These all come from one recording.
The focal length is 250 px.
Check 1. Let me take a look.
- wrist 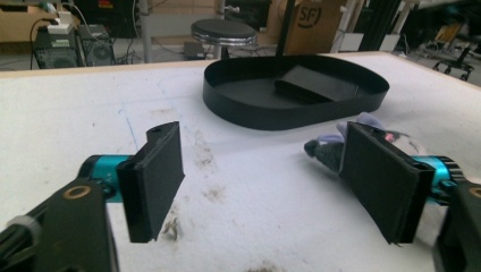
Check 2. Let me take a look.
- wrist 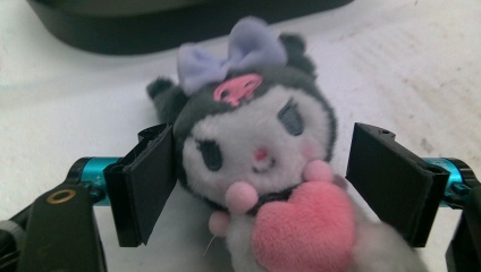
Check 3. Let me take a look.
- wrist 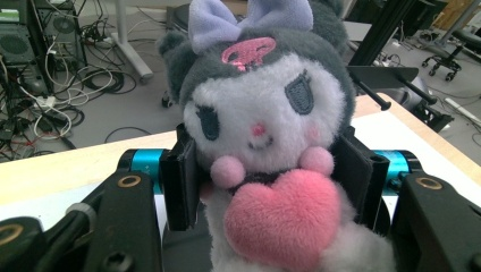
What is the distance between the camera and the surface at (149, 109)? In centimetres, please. approximately 129.3 cm
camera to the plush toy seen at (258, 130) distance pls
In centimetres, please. approximately 8.5 cm
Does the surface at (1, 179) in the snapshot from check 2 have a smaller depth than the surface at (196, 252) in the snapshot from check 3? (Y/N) Y
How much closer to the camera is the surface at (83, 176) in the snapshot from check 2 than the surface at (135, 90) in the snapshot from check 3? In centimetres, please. 129.7 cm
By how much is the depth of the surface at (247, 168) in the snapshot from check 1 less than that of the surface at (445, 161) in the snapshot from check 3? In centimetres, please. 25.9 cm
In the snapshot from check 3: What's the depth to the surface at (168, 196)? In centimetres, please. approximately 8.3 cm
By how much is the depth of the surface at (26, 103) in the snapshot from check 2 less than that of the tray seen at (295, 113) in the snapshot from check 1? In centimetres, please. 13.6 cm
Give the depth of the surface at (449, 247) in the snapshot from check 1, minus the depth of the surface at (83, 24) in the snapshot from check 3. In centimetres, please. -154.1 cm
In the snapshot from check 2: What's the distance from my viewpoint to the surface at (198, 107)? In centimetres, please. approximately 7.8 cm
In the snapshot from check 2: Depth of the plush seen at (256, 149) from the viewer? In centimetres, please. approximately 7.5 cm
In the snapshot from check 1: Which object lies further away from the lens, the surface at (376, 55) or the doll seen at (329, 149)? the surface at (376, 55)
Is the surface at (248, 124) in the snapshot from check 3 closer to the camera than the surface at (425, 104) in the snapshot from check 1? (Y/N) Y
